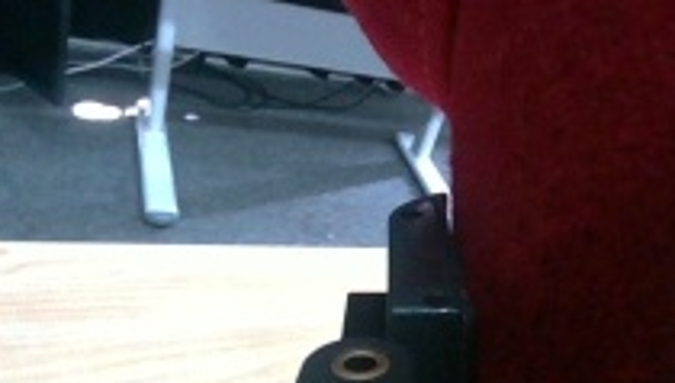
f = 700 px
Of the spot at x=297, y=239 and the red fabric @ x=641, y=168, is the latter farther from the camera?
nope
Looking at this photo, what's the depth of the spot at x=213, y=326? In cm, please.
45.3 centimeters
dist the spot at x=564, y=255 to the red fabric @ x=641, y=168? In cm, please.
1.2 centimeters
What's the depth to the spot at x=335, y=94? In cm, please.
229.1 centimeters
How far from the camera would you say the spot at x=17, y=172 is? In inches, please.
60.3 inches
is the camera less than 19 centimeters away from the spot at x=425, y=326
yep
